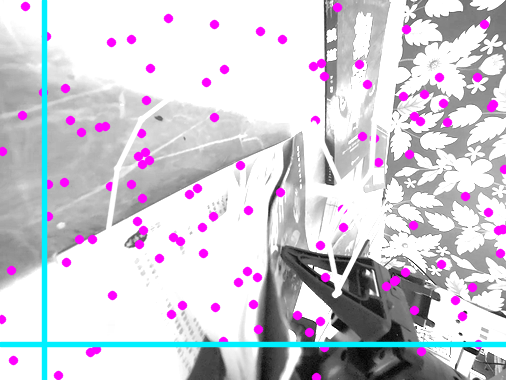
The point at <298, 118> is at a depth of 234mm.
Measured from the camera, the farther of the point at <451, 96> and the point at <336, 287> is the point at <451, 96>.
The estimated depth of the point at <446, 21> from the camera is 511mm.
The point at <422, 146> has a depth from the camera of 618mm.
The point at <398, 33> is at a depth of 479mm.
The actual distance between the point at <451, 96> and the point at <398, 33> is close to 216mm.
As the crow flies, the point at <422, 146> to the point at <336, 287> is 648mm.
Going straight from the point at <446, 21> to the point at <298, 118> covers 563mm.
